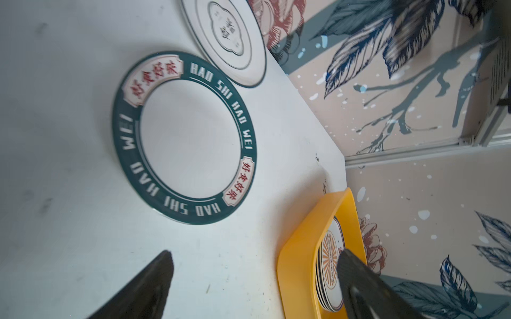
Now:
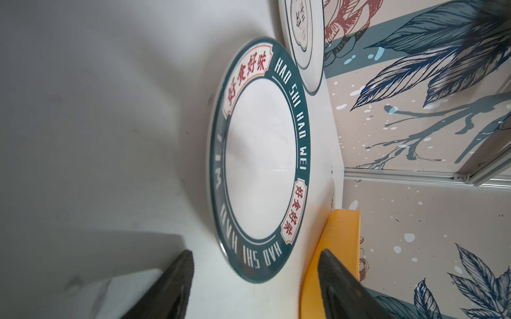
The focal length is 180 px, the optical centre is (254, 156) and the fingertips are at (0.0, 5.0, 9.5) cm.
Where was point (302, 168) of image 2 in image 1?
[248, 147]
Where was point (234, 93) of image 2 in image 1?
[143, 91]
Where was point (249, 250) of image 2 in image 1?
[175, 201]
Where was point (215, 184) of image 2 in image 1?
[123, 146]
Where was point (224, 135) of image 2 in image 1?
[135, 118]
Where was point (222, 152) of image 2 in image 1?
[133, 129]
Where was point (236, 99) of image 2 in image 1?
[147, 95]
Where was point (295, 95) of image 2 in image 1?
[224, 89]
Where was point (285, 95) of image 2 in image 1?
[213, 91]
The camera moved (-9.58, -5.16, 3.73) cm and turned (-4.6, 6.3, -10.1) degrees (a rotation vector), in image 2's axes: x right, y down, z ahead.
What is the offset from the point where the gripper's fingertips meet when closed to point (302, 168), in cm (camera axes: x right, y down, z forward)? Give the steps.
In image 1: (248, 147)
Lens distortion: small
Without the rotation = (248, 147) rotated by (4.6, -6.3, 10.1) degrees = (231, 130)
Shift in x = 231 - 302 = -71 px
Pixels from centre = 231 - 254 = -23 px
Depth = (focal length * move right - pixels from centre * move ahead) / shift = (180 * (-9.58) - (-23) * 3.73) / (-71) = (-1724.4 - (-85.79)) / (-71) = -1638.61 / (-71) = 23.1 cm
Right of the camera = (x - centre x) * depth / focal length = (302 - 254) * 23.1 / 180 = 6.2 cm
Down from the camera = (y - centre y) * depth / focal length = (168 - 156) * 23.1 / 180 = 1.5 cm
Offset = (right, down, depth) - fingertips = (6.2, 1.5, 23.1) - (0.0, 5.0, 9.5) = (6.2, -3.5, 13.6) cm
If I closed now, would that point be between the fingertips? no
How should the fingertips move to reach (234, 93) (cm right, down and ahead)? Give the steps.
In image 1: (143, 91)
Lens distortion: small
Without the rotation = (143, 91) rotated by (4.6, -6.3, 10.1) degrees = (125, 46)
Shift in x = 125 - 234 = -109 px
Pixels from centre = 125 - 254 = -129 px
Depth = (focal length * move right - pixels from centre * move ahead) / shift = (180 * (-9.58) - (-129) * 3.73) / (-109) = (-1724.4 - (-481.17)) / (-109) = -1243.23 / (-109) = 11.4 cm
Right of the camera ≈ -1.2 cm
Down from the camera ≈ -3.7 cm
Offset = (right, down, depth) - fingertips = (-1.2, -3.7, 11.4) - (0.0, 5.0, 9.5) = (-1.2, -8.7, 1.9) cm
If I closed now, would that point be between the fingertips? no
